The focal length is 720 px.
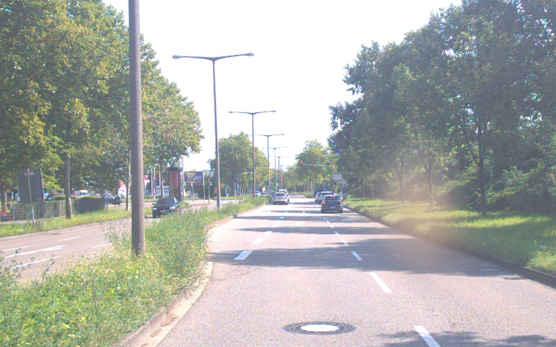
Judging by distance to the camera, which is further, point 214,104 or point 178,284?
point 214,104

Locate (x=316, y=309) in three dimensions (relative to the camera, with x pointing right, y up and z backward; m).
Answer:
(0.52, -1.75, -9.73)

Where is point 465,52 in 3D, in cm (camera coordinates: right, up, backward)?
(854, 527, -3251)

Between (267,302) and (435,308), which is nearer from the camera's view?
(435,308)

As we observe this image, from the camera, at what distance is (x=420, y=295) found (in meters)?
10.9

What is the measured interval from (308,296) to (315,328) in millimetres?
2419

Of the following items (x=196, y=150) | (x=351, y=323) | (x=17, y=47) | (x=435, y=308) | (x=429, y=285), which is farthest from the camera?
(x=196, y=150)

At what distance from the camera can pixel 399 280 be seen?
12873mm

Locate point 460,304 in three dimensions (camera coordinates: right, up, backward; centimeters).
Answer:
(259, -177, -1007)

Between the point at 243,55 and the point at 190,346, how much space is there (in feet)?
135

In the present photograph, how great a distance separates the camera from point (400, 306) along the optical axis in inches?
392

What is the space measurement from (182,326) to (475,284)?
19.5 feet

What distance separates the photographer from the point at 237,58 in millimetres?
47796

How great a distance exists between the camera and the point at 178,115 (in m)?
73.0

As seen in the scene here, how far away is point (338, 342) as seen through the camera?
24.5ft

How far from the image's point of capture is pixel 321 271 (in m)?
14.5

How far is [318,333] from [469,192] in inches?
1510

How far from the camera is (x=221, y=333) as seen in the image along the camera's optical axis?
8014mm

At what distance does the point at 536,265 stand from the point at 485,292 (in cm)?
318

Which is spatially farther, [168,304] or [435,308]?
[435,308]

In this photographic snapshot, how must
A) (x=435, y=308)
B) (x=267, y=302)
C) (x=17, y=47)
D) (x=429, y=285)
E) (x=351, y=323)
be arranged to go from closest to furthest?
(x=351, y=323)
(x=435, y=308)
(x=267, y=302)
(x=429, y=285)
(x=17, y=47)

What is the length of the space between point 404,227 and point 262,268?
1840 cm

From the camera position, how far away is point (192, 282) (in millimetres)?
10731
